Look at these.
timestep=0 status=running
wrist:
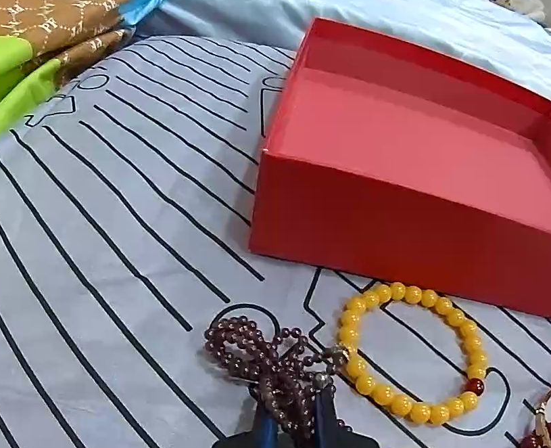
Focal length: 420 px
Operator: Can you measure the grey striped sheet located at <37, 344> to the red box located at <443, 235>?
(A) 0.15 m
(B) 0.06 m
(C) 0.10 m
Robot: A
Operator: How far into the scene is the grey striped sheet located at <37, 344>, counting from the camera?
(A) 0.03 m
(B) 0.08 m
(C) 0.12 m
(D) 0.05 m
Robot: C
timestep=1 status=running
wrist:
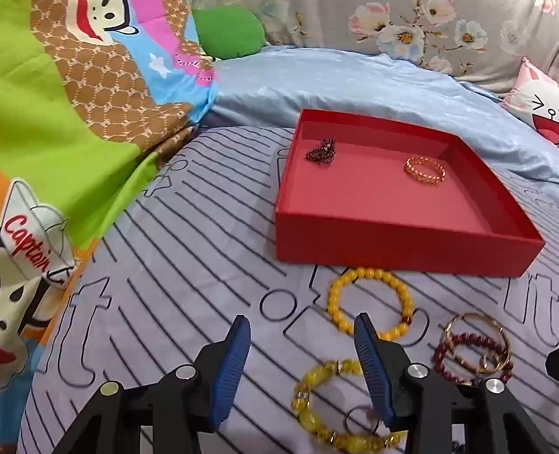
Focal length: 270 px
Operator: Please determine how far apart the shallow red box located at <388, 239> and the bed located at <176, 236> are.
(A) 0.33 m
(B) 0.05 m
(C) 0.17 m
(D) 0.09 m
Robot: C
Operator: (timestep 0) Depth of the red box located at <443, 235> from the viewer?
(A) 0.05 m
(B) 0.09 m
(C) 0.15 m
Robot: C
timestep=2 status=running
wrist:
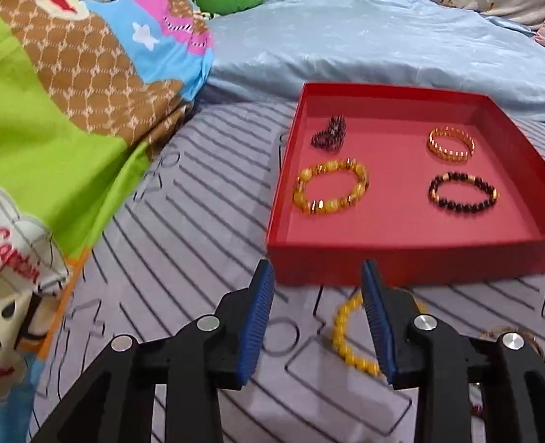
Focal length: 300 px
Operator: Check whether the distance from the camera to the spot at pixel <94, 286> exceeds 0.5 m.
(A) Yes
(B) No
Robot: B
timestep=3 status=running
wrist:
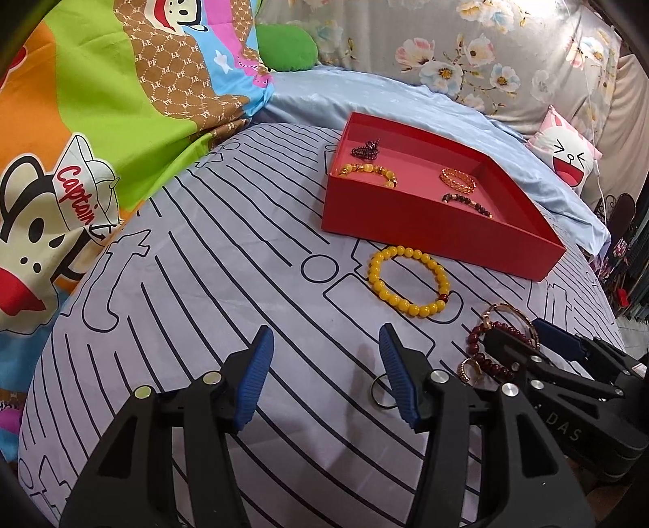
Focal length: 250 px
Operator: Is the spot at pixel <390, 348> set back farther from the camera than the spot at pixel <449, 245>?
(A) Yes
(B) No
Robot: B
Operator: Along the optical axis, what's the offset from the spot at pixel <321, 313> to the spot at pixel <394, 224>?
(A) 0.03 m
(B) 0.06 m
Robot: A
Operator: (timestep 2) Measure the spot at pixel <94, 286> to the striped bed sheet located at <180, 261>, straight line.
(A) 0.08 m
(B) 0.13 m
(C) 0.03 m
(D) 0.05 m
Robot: A
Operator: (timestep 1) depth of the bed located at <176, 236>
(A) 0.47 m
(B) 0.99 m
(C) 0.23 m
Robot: C
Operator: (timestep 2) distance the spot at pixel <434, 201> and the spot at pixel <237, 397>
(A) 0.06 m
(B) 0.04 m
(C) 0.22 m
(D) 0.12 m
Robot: C
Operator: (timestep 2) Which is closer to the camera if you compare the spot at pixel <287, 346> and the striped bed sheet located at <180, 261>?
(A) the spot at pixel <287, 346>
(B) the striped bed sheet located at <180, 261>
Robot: A
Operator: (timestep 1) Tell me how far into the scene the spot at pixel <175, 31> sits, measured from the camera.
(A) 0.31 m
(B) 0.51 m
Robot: B
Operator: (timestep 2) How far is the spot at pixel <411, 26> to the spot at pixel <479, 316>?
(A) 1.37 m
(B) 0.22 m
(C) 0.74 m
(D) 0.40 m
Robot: C
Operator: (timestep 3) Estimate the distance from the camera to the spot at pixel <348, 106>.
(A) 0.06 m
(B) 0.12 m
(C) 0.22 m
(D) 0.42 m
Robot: D
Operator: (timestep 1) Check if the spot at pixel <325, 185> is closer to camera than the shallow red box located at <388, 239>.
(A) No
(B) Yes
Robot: A
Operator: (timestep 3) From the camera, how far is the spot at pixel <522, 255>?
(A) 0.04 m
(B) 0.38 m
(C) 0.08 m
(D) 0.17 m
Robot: D
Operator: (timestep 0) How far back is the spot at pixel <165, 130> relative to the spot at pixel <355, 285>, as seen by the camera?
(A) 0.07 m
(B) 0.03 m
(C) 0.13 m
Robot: A
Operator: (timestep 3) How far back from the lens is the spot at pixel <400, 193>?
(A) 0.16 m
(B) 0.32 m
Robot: A
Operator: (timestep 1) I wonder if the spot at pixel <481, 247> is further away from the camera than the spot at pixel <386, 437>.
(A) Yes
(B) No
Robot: A
